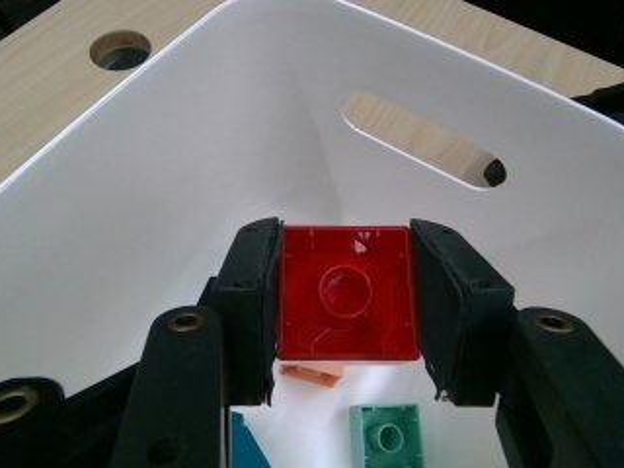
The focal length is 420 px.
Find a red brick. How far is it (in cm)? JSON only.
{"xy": [346, 293], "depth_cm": 10.3}
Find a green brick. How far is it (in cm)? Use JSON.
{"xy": [389, 435], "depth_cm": 21.3}
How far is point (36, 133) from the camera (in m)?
0.304
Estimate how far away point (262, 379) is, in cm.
8.0
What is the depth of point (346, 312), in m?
0.101
